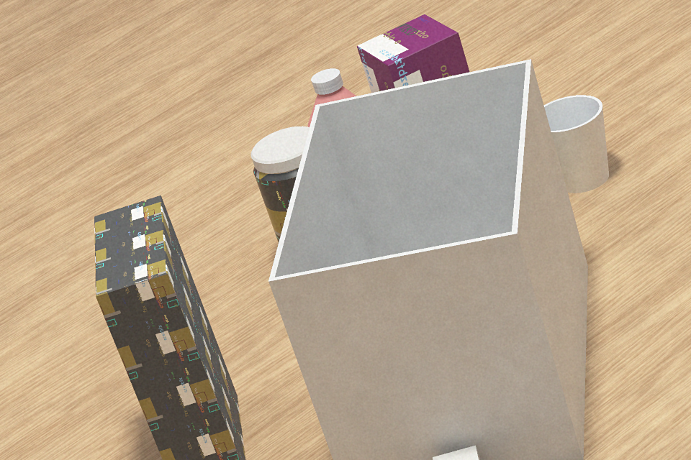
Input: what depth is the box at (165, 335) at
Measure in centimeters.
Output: 173
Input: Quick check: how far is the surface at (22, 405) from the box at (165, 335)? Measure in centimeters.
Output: 35
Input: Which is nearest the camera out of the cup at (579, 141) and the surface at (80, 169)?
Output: cup at (579, 141)
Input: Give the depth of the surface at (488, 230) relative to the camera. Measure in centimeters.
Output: 194
